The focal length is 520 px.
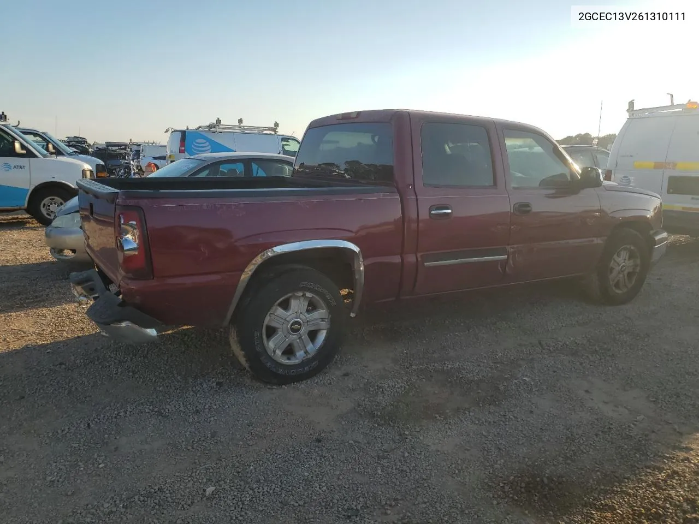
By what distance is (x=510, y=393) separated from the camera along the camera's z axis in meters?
3.58

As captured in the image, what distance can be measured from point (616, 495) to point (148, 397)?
111 inches

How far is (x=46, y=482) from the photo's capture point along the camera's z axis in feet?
8.49

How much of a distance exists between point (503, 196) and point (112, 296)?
3.12 meters

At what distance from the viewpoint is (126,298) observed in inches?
120

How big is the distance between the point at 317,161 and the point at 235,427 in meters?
2.63

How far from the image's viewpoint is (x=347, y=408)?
3352 mm

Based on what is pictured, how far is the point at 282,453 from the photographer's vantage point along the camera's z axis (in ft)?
9.41

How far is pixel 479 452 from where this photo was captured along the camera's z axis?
2.90 meters

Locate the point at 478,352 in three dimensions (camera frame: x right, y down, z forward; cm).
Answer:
(107, 75, 426)

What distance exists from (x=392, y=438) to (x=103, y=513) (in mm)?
1527

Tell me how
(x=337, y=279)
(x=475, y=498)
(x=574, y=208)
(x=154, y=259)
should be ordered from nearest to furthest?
(x=475, y=498)
(x=154, y=259)
(x=337, y=279)
(x=574, y=208)

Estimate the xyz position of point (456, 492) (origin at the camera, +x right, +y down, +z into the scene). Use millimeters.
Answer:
(531, 1147, 2566)

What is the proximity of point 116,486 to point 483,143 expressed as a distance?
11.9 ft

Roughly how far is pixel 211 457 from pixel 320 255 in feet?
4.84

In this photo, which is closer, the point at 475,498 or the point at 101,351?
the point at 475,498

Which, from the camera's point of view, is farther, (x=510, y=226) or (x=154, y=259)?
(x=510, y=226)

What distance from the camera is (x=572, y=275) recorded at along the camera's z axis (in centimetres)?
516

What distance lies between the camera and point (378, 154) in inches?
161

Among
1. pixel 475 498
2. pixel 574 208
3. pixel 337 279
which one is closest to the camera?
pixel 475 498

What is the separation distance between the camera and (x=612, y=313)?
5.34 m

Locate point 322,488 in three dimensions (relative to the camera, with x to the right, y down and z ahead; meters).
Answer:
(-0.13, 1.13, 2.58)
